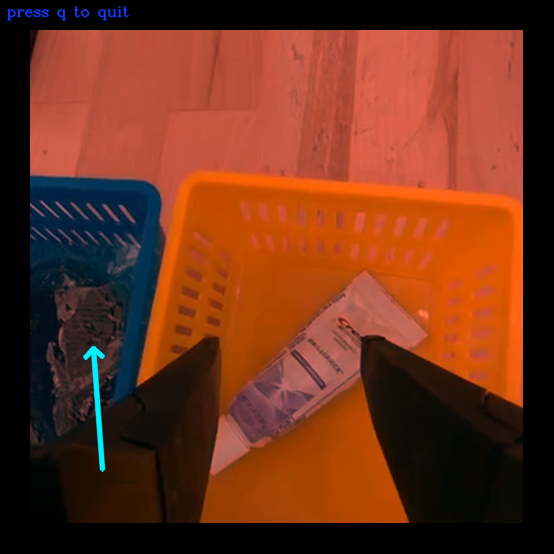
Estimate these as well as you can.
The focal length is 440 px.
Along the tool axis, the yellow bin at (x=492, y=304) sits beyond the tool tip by 1.2 in.
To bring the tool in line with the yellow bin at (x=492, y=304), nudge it right.
